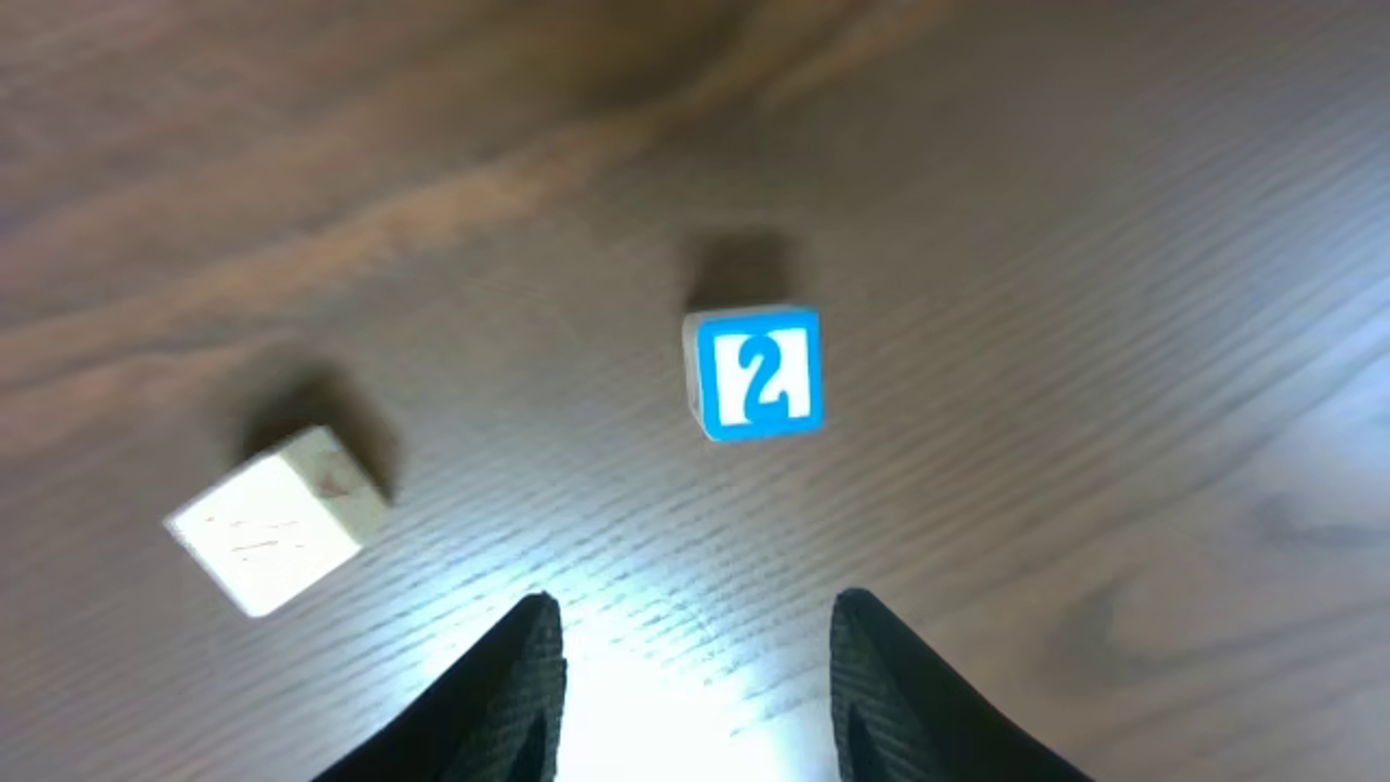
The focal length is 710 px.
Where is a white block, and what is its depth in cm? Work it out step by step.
Pixel: (283, 522)
Edge pixels: (244, 467), (321, 578)
Apparent span = sqrt((321 - 244)^2 + (578 - 467)^2) = 135 px
True span: about 3.1 cm
Distance = focal length * true span / apparent span = 710 * 3.1 / 135 = 16.3 cm
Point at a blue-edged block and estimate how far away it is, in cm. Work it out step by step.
Pixel: (750, 346)
Edge pixels: (687, 379), (819, 368)
Apparent span = sqrt((819 - 687)^2 + (379 - 368)^2) = 132 px
True span: about 3.2 cm
Distance = focal length * true span / apparent span = 710 * 3.2 / 132 = 17.2 cm
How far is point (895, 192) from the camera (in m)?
0.197
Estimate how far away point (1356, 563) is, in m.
0.235
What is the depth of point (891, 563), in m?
0.215
